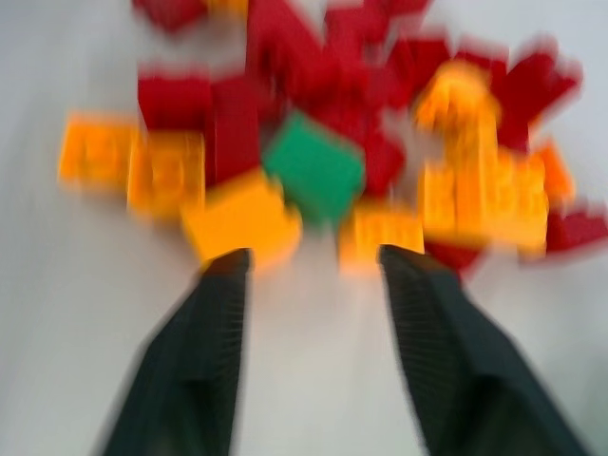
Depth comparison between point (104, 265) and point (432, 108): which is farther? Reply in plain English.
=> Of point (104, 265) and point (432, 108), the camera is farther from point (432, 108).
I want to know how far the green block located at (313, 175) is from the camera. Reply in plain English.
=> The camera is separated from the green block located at (313, 175) by 15.1 centimeters.
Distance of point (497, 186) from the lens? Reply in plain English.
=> Measured from the camera, point (497, 186) is 16.1 centimeters away.
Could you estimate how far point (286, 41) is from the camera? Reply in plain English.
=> Point (286, 41) sits 17.2 centimeters from the camera.
